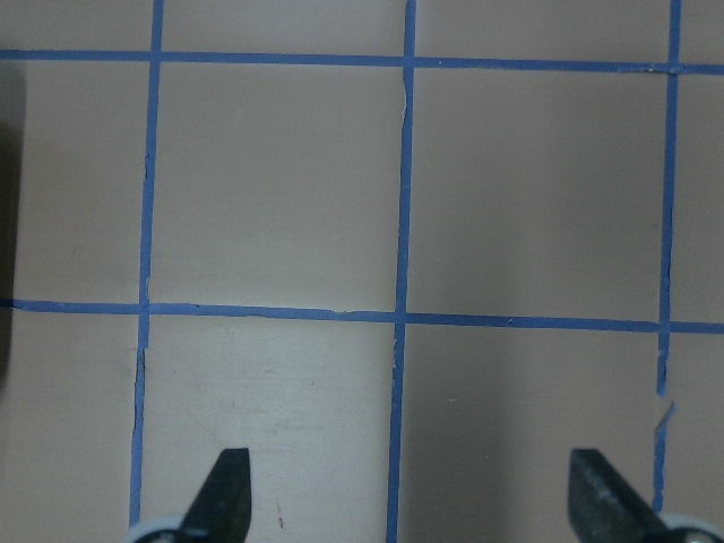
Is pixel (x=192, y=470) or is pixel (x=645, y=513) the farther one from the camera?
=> Pixel (x=192, y=470)
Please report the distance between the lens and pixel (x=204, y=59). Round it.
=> 49 centimeters
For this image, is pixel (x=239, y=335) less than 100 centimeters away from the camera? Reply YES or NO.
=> YES
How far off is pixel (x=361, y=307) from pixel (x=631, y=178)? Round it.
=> 28 centimeters
